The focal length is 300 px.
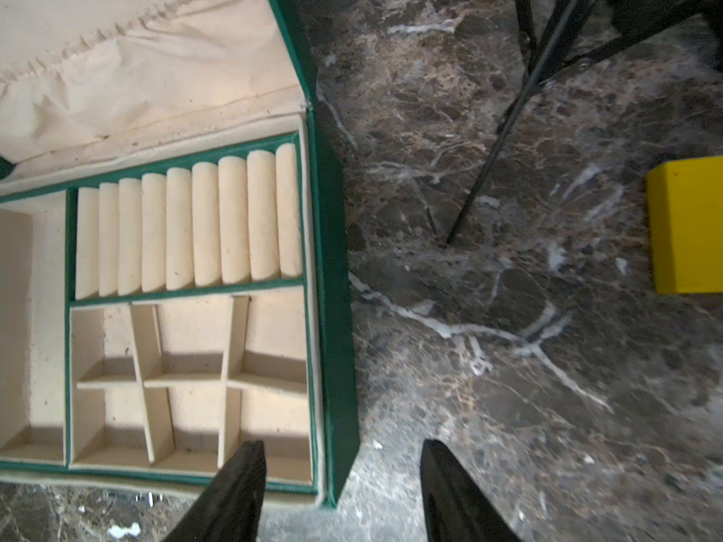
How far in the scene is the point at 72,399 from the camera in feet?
0.51

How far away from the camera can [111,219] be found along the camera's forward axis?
0.16m

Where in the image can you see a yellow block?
(701, 225)

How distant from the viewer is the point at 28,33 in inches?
4.62

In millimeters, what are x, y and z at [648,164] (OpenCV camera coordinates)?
(150, -52, 174)

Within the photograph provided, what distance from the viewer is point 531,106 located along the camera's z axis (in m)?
0.18

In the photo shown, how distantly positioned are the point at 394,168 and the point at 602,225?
4.59 inches

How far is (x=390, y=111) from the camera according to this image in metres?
0.20

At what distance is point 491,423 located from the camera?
0.574 feet

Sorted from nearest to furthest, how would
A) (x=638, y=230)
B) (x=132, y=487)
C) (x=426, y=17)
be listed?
(x=132, y=487) < (x=638, y=230) < (x=426, y=17)

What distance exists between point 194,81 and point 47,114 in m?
0.08

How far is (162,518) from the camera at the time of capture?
0.20m

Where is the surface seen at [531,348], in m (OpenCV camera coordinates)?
(0.093, 0.040, 0.175)

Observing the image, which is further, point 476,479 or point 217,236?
point 476,479

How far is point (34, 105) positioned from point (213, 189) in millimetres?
96

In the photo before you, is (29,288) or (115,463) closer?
(115,463)

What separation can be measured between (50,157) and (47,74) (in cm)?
6.9

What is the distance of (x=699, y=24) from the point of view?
0.17 m
